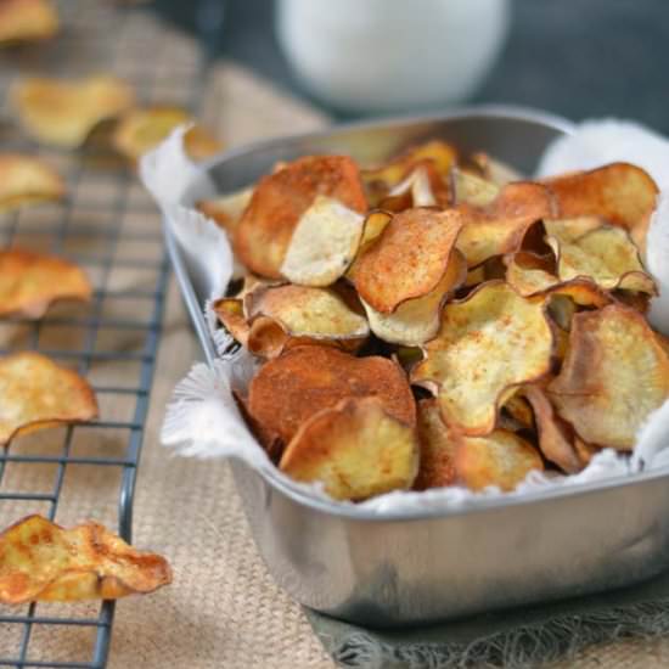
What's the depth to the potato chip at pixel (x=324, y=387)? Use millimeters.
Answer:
605 mm.
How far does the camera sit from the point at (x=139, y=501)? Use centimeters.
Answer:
67.9 cm.
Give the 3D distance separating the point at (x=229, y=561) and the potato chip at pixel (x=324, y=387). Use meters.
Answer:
0.079 m.
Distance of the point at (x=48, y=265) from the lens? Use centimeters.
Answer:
76.9 cm.
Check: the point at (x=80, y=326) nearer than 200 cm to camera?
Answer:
Yes.
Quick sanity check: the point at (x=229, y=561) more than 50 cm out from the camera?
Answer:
Yes.
